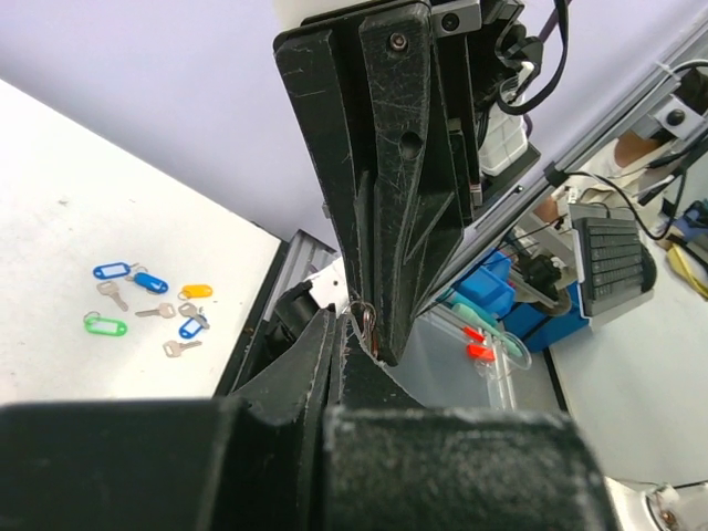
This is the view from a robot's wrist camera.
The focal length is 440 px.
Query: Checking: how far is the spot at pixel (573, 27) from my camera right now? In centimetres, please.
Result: That's 61 cm.
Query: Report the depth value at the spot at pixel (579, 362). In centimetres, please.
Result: Roughly 262 cm from the viewpoint.
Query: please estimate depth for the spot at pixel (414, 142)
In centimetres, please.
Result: Close to 16 cm.
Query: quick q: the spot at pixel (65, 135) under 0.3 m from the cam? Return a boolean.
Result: False
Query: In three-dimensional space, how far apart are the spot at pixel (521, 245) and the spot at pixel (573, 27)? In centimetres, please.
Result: Somewhere around 94 cm.
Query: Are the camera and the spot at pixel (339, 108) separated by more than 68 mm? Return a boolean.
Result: True
